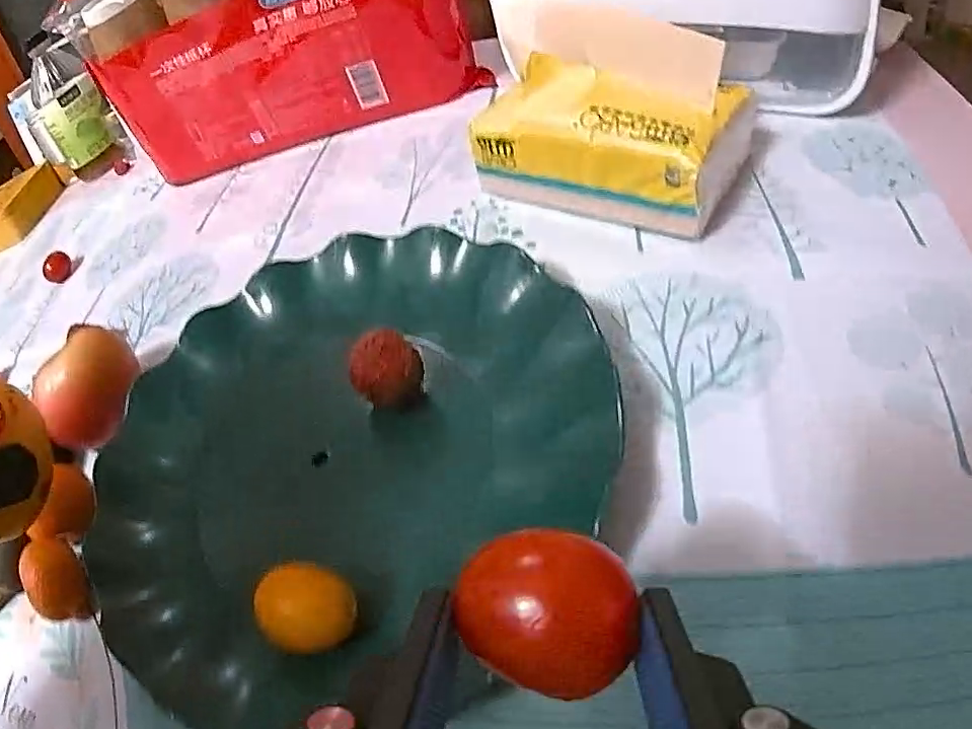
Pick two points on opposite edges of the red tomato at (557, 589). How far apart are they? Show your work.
True size ~ 3.0 cm
Endpoints: (519, 687), (579, 535)
Size in pixels = sqrt((579 - 519)**2 + (687 - 535)**2) = 163 px
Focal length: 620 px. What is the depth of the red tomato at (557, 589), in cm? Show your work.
Depth = focal length * true size / size in pixels = 620 * 3.0 / 163 = 11.4 cm
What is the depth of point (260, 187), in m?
0.40
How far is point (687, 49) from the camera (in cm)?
29.4
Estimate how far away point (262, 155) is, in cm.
42.8
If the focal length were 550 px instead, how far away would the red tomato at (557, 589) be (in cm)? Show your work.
Depth = focal length * true size / size in pixels = 550 * 3.0 / 163 = 10.1 cm
